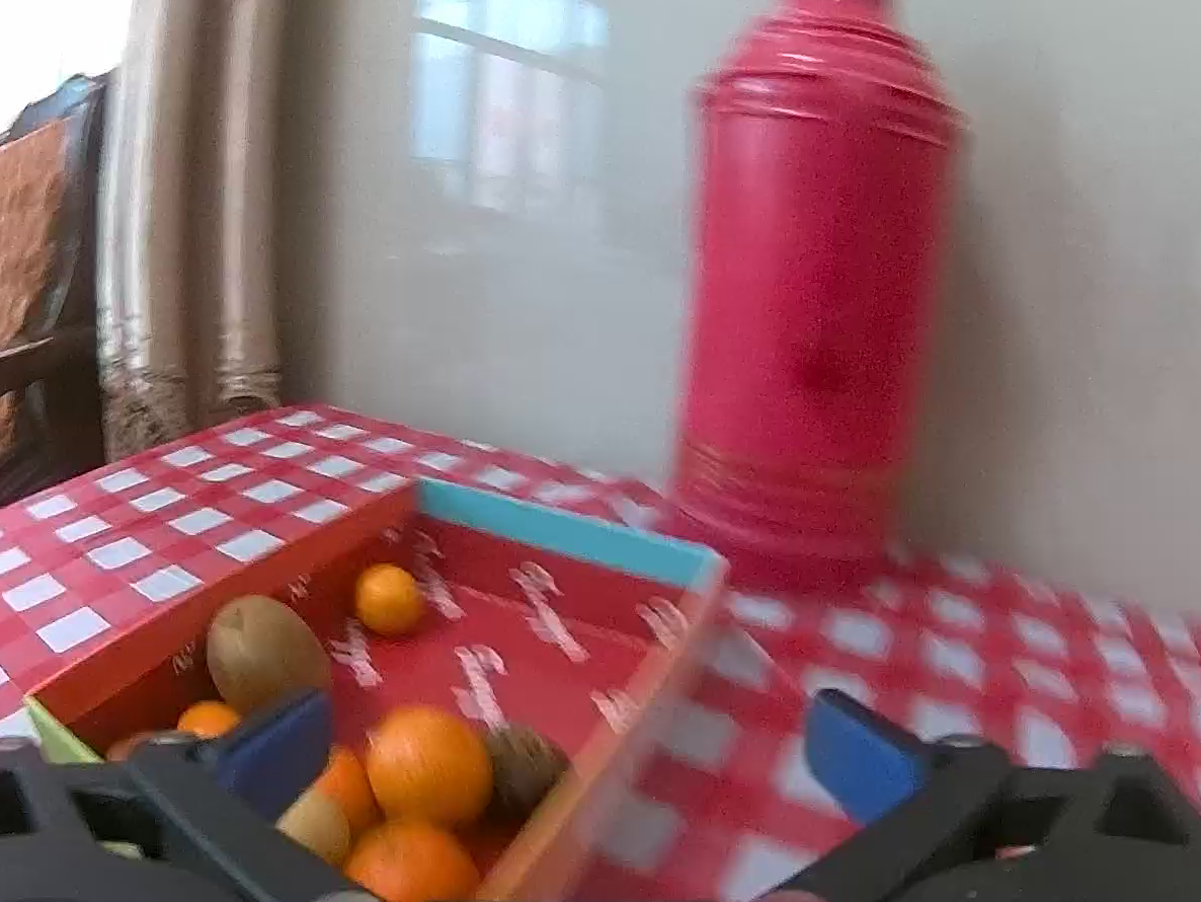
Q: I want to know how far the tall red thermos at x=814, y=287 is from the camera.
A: 34.0 cm
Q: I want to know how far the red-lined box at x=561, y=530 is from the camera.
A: 36.7 cm
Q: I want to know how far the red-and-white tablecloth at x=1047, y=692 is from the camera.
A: 33.2 cm
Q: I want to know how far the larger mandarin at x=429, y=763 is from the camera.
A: 21.7 cm
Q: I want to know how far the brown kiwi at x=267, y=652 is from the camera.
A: 25.6 cm
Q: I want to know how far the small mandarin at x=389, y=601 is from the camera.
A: 34.1 cm
